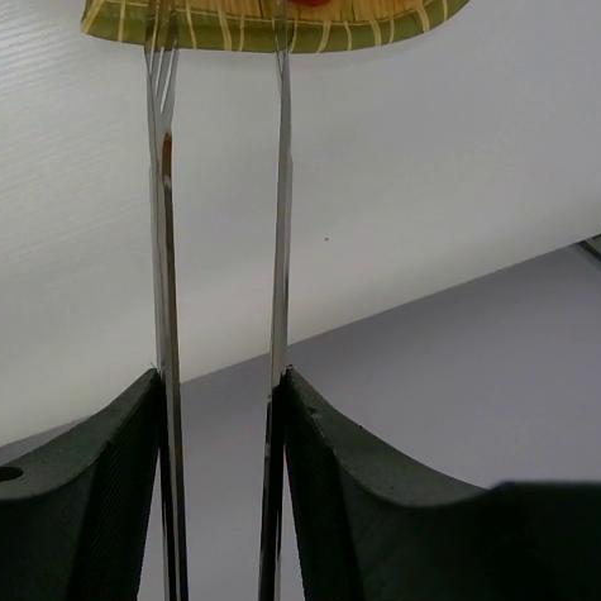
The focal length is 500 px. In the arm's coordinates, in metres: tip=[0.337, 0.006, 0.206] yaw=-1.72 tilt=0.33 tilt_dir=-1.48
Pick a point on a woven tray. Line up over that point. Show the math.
Woven tray: pixel (213, 24)
Where the gripper would land: (116, 111)
Offset right in the picture ≈ 0.047 m
Offset up in the picture ≈ 0.048 m
Picture right, in the arm's axes = (cos(yaw), sin(yaw)) = (cos(-1.72), sin(-1.72)) = (-0.149, -0.989)
Picture up, in the arm's axes = (-sin(yaw), cos(yaw)) = (0.989, -0.149)
Move = offset right × picture right + offset up × picture up = 0.047 × (-0.149, -0.989) + 0.048 × (0.989, -0.149) = (0.040, -0.054) m
Goal = tip + move = (0.337, 0.006) + (0.040, -0.054) = (0.377, -0.048) m
Distance to move = √(0.040² + (-0.054)²) = 0.067 m
Lined up before moving (within 0.02 m)? 0.067 ≥ 0.02, so no
